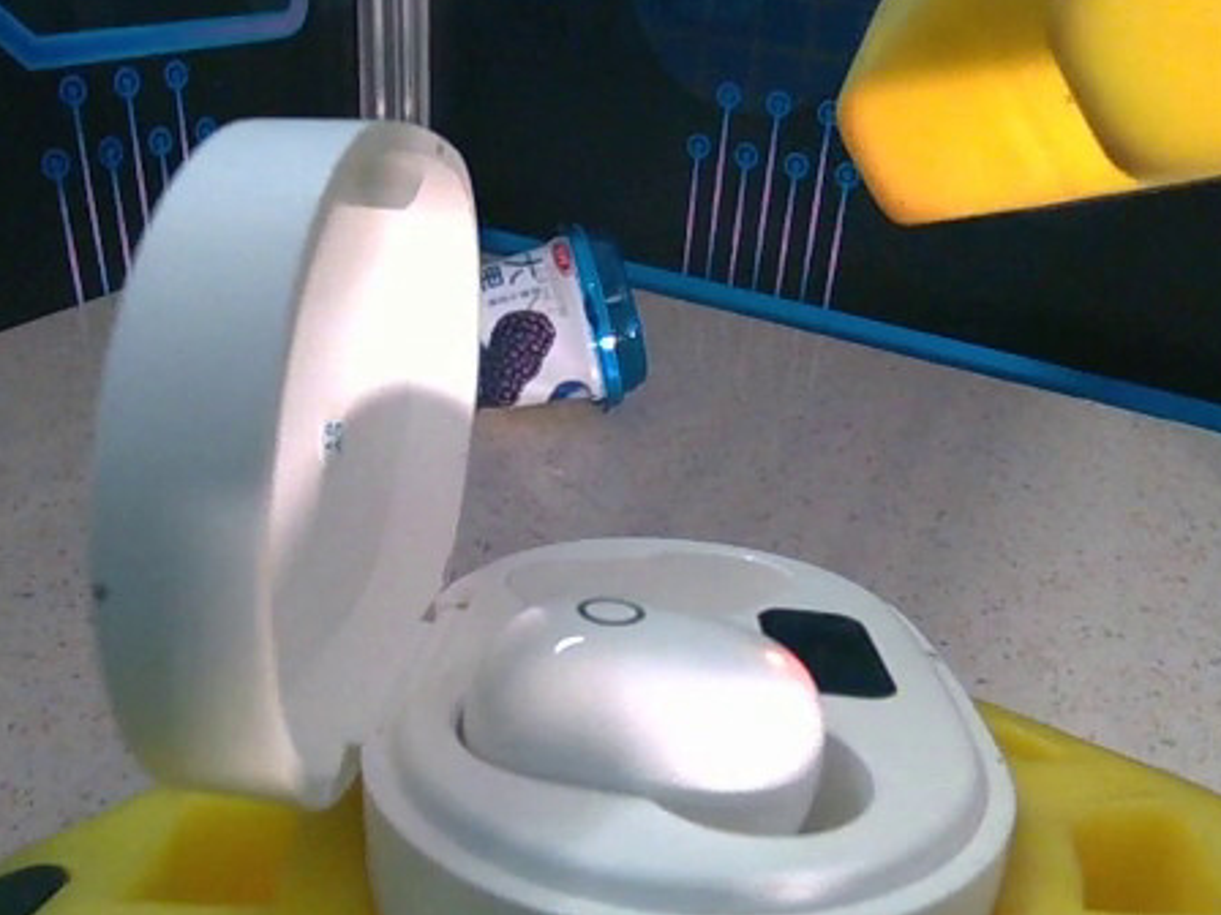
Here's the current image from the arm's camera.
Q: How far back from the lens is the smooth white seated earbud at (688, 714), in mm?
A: roughly 58 mm
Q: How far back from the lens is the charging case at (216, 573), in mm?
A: roughly 45 mm
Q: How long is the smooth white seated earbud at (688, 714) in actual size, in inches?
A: roughly 0.8 in
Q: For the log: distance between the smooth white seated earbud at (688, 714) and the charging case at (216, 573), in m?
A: roughly 0.026 m
